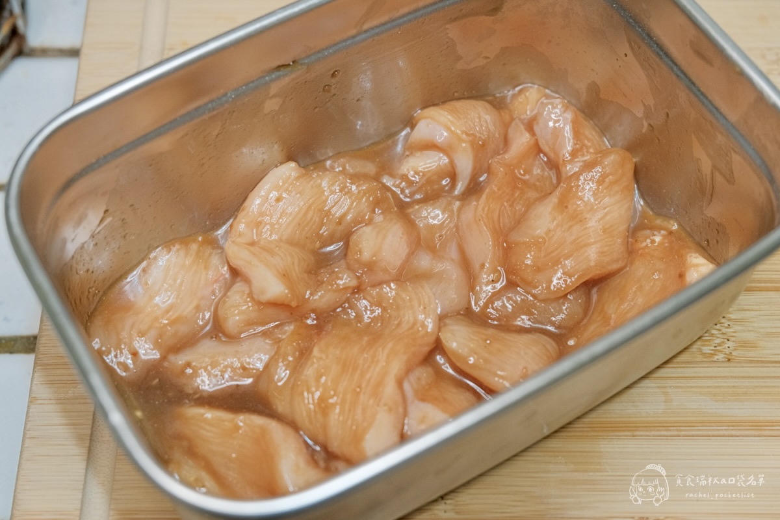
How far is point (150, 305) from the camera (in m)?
0.39
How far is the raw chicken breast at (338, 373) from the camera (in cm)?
38.5
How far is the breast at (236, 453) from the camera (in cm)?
37.1
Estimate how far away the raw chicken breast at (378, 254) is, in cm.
40.4
